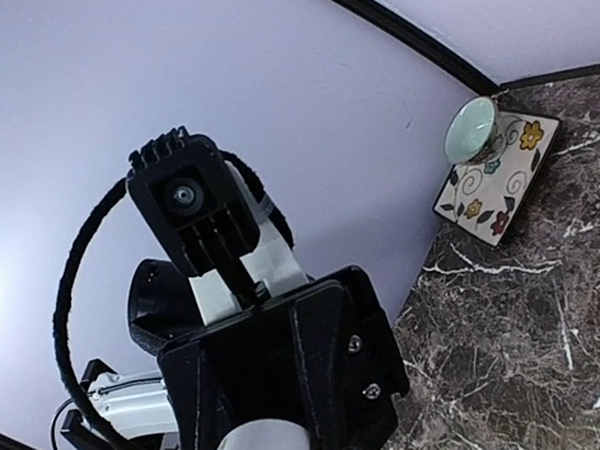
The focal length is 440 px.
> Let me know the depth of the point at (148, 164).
5.7 inches.
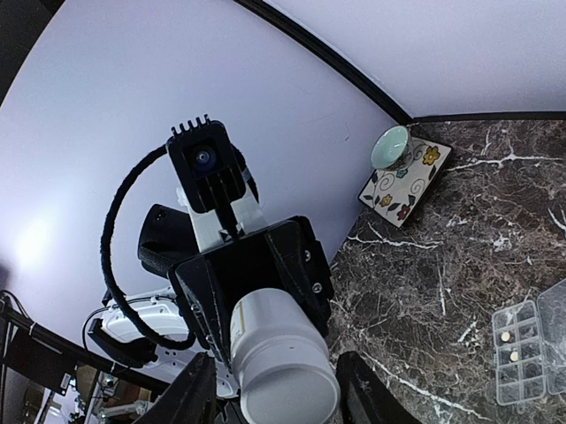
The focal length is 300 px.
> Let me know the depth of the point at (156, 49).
23.3 inches.
